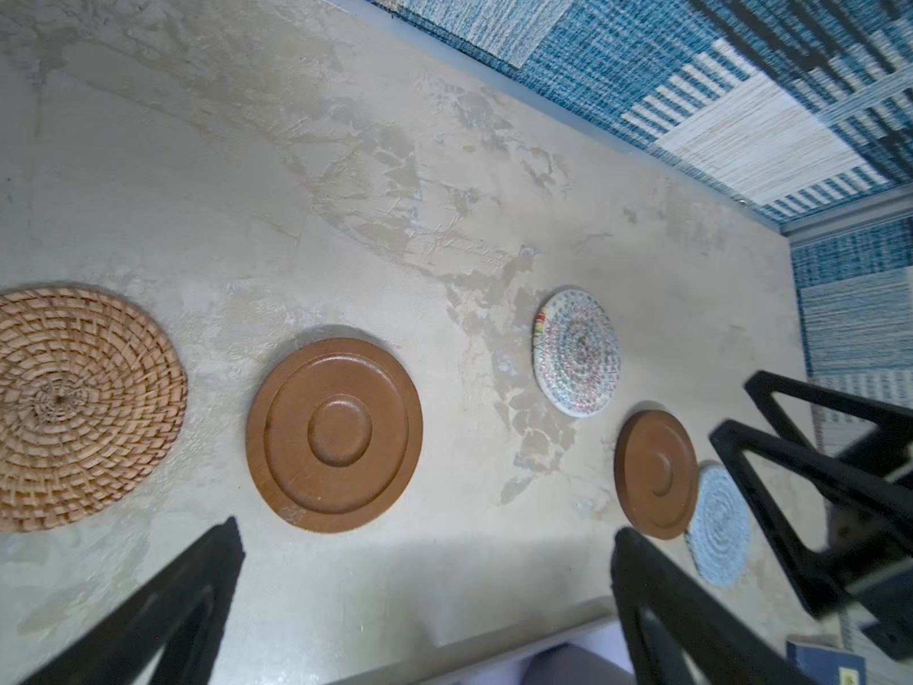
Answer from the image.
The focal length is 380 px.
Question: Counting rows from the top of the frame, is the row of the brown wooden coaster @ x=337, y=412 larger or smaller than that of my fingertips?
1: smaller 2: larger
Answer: 1

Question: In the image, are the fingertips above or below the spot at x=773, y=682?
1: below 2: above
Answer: 2

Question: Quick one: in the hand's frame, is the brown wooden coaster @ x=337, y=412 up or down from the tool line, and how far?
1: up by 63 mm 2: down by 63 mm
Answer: 2

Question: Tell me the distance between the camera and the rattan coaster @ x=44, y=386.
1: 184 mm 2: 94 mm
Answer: 1

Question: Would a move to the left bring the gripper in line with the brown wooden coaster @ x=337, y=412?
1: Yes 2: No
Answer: 1

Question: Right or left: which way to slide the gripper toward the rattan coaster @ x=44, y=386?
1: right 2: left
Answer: 2

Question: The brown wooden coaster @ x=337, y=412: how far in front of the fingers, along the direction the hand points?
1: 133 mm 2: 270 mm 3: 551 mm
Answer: 1

